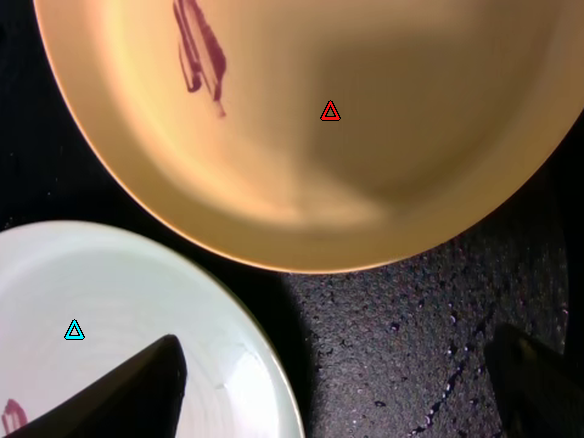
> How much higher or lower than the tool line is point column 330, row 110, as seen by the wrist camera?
0.047 m up.
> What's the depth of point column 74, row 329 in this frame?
0.175 m.
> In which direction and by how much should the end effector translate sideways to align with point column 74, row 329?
0.113 m left.
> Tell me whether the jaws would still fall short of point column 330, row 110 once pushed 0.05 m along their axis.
Yep.
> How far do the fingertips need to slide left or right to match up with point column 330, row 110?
0.001 m right.
